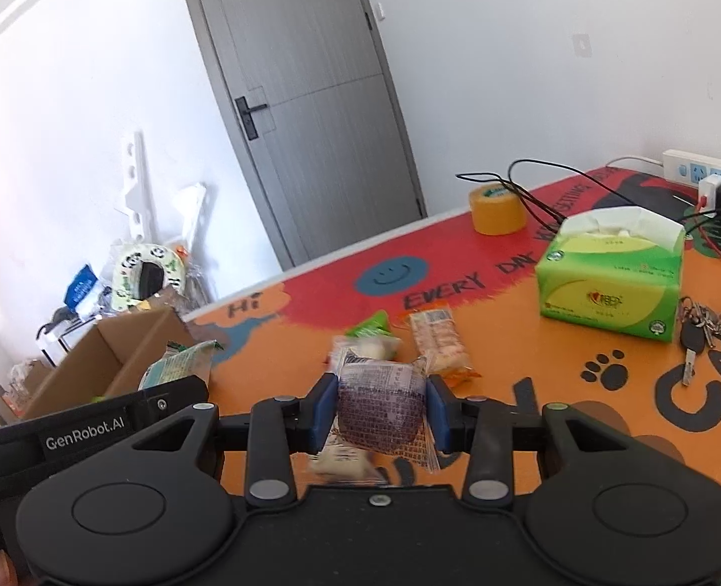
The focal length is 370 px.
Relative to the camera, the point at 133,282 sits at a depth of 5.1 ft.
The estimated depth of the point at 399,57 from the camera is 5.0 ft.
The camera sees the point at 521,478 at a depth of 0.6 ft.
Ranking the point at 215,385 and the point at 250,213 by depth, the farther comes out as the point at 250,213.
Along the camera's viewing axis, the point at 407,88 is 5.3 ft out.
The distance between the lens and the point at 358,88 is 5.7 ft.
